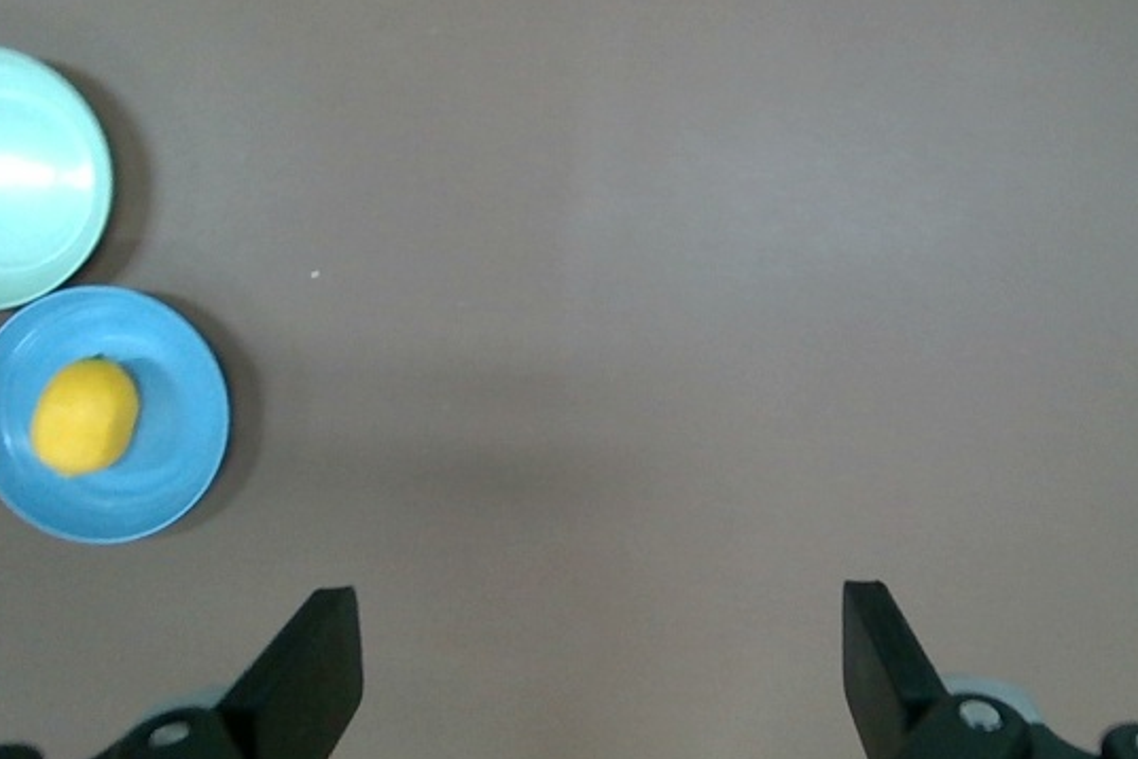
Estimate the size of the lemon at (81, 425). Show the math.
True span ≈ 8.9 cm
Endpoints: (58, 473), (114, 361)
Span in the image = √((114 - 58)² + (473 - 361)²) = 125 px
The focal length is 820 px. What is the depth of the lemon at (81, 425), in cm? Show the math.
Distance from the camera = focal length × true span / span in the image = 820 × 8.9 / 125 = 58.4 cm
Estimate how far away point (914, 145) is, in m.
0.632
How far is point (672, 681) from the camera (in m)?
0.658
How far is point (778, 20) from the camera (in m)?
0.628
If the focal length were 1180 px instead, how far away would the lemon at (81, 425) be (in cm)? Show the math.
Distance from the camera = focal length × true span / span in the image = 1180 × 8.9 / 125 = 84.0 cm
